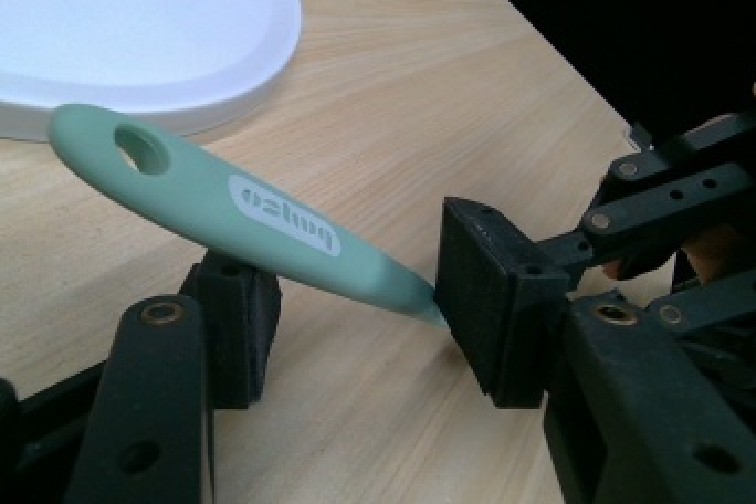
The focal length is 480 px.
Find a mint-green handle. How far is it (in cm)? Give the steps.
Position in the image: (235, 206)
Edge pixels: (229, 255), (265, 184)
Size in pixels = sqrt((265 - 229)**2 + (255 - 184)**2) = 80 px
True size ~ 1.3 cm
Distance = focal length * true size / size in pixels = 480 * 1.3 / 80 = 7.8 cm
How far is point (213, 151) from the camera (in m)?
0.16
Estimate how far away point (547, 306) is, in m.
0.08
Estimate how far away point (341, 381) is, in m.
0.14
